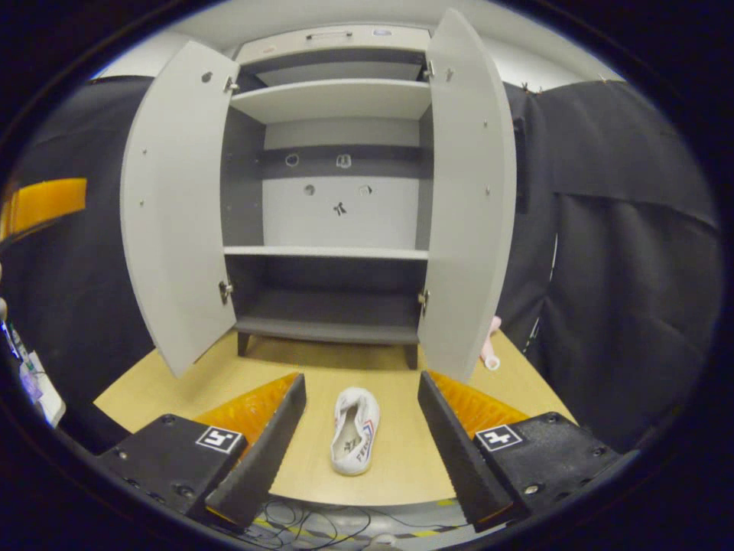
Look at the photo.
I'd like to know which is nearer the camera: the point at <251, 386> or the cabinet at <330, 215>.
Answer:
point at <251, 386>
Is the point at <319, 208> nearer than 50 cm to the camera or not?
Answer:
nope
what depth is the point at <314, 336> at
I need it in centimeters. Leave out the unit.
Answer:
52.0
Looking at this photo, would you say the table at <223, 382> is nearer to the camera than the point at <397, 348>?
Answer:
yep
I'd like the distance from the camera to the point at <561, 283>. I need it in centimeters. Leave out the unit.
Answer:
92.2
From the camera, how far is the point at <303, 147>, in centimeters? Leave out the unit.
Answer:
66.5
